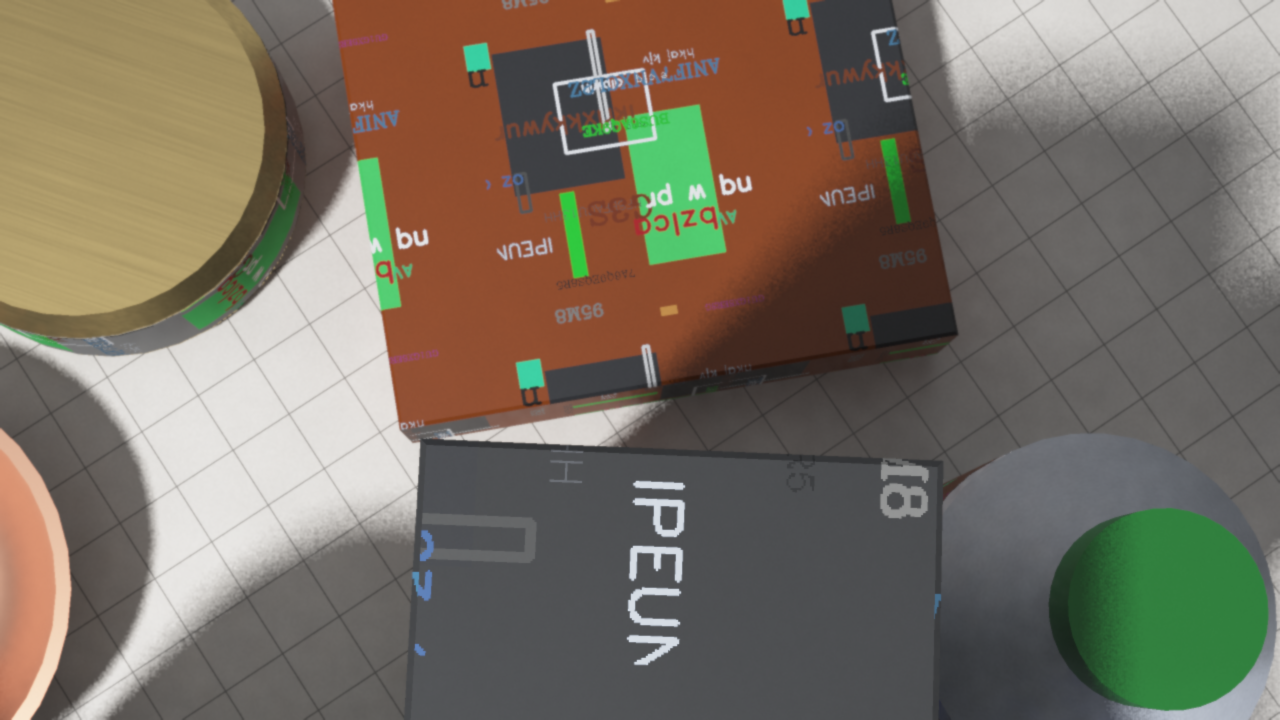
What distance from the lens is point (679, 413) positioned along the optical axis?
0.44 metres

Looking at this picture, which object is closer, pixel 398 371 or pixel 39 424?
pixel 398 371

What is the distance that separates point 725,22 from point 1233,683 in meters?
0.19

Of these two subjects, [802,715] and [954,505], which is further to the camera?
[954,505]

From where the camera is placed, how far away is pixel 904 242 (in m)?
0.41

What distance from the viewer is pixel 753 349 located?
41.1cm

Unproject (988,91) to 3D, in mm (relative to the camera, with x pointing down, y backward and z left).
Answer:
(-62, -450, -80)

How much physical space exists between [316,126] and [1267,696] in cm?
24.7

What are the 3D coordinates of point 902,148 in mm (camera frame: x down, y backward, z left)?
(-45, -418, -56)

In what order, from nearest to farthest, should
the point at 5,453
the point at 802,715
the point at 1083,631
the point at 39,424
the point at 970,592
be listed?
the point at 802,715 → the point at 1083,631 → the point at 970,592 → the point at 5,453 → the point at 39,424

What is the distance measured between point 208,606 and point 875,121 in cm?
17.9

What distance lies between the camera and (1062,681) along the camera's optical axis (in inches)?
12.20

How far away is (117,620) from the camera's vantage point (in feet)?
1.41

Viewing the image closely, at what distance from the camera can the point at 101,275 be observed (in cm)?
40.5

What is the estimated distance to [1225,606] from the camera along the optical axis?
29.2 cm

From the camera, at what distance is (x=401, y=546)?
433mm

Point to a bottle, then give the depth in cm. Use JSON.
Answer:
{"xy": [1100, 589], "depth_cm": 29.2}

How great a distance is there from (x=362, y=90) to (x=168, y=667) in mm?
132
